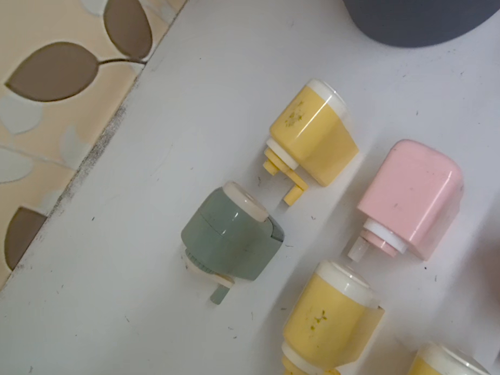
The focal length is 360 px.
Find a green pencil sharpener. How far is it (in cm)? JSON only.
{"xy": [232, 236], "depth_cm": 30.7}
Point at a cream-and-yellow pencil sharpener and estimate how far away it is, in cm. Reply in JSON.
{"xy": [337, 313], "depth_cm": 24.4}
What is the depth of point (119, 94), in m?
0.565
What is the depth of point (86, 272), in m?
0.473
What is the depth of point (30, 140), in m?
0.505
